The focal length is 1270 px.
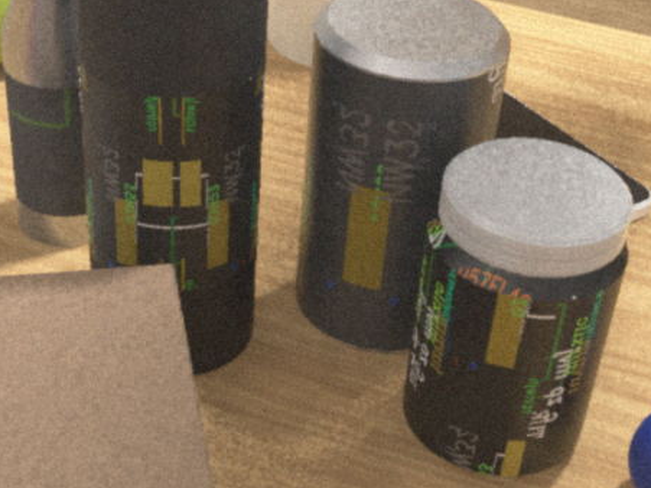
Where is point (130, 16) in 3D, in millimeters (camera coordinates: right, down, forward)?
(-57, -66, 375)

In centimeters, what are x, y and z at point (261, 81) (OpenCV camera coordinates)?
(-2.0, -5.2, 41.1)

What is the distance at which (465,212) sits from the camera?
377 mm

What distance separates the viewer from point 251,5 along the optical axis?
387mm

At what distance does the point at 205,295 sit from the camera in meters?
0.438

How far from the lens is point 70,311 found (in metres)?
0.384

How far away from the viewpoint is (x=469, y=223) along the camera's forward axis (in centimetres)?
37.6

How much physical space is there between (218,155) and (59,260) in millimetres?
128

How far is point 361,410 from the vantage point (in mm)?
450

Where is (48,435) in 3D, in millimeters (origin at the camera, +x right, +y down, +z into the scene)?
(-75, 52, 342)

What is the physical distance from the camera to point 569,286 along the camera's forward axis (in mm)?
378

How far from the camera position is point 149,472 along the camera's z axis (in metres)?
0.334

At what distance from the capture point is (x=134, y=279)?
39.9 cm
